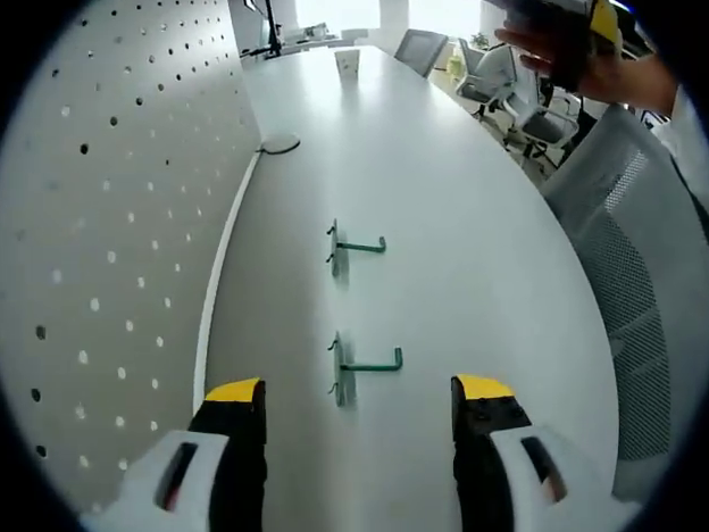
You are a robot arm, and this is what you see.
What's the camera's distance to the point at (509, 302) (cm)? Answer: roughly 15.6 cm
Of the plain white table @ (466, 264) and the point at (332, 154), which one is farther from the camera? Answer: the point at (332, 154)
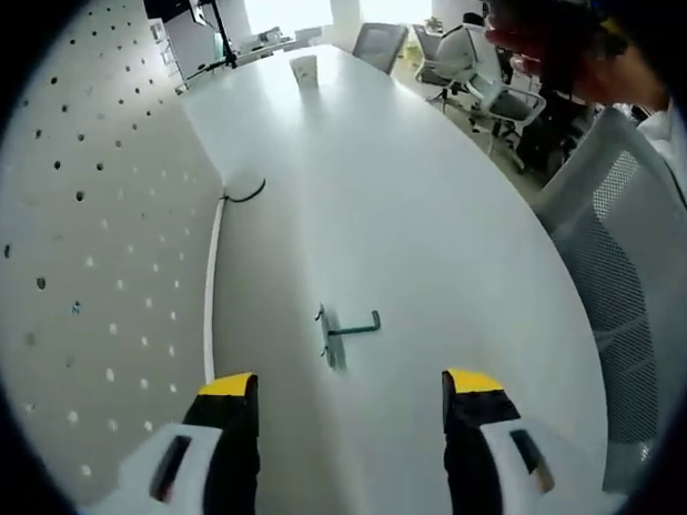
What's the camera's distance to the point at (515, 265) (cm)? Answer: roughly 17.4 cm
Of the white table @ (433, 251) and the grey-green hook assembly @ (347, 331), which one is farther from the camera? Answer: the white table
